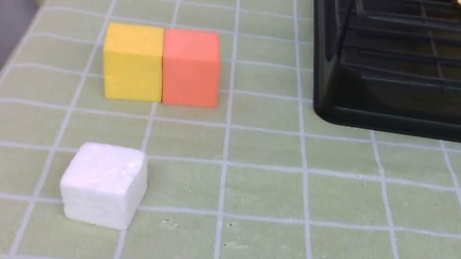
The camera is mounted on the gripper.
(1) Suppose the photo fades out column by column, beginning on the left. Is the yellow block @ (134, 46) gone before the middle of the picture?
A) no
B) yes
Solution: B) yes
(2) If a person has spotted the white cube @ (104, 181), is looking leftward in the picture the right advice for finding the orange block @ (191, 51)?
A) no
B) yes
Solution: A) no
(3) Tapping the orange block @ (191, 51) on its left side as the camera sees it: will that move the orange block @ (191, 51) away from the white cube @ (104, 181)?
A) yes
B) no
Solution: A) yes
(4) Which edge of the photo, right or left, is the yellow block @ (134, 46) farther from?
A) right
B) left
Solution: A) right
